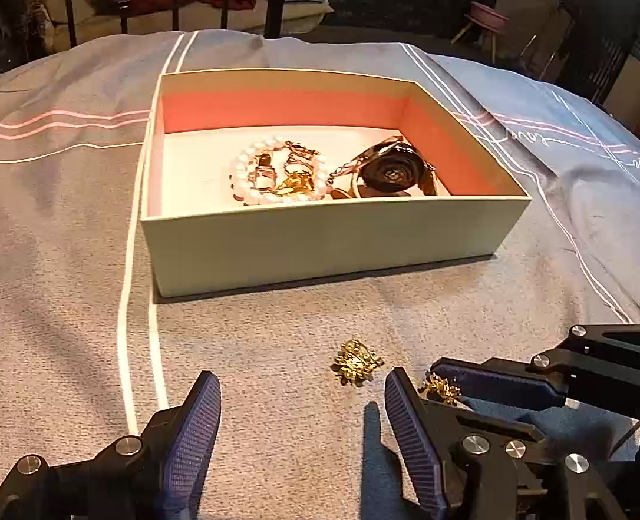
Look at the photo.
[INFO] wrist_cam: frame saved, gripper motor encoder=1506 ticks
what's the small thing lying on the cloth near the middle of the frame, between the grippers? a gold, spiky-looking ornament
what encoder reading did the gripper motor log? The gripper motor encoder read 1506 ticks.
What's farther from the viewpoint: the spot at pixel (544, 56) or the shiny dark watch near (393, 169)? the spot at pixel (544, 56)
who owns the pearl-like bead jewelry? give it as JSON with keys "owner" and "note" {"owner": null, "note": "can't tell from the photo, nothing in view shows who it belongs to"}
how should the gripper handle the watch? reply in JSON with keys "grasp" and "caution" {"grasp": "close gently on the sides of the case or on the strap", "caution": "don't press on or scrape the dial, and lift it clear of the other jewelry"}
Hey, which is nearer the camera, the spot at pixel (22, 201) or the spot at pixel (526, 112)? the spot at pixel (22, 201)
